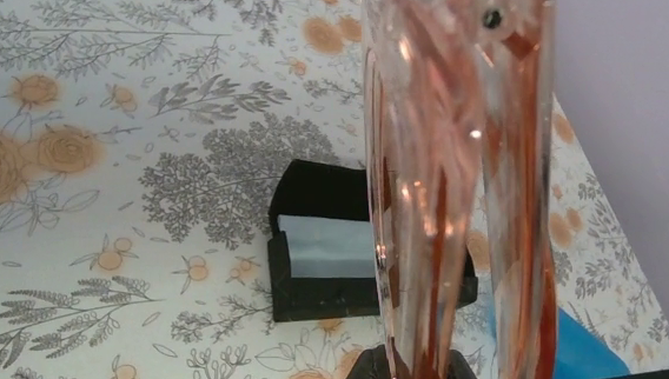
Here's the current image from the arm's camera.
Pixel (93, 125) vs pixel (53, 364), which is nearer the lens?
pixel (53, 364)

Pixel (595, 270) vs pixel (176, 47), which is nearer the lens?
pixel (176, 47)

Pixel (213, 272) vs pixel (286, 67), which is nearer the lens?
pixel (213, 272)

Depth of pixel (159, 206) from the viewer? Answer in millimeters. Digits only.
320

Q: distance between pixel (286, 67) and pixel (53, 364)? Answer in millimeters. Digits only.
263

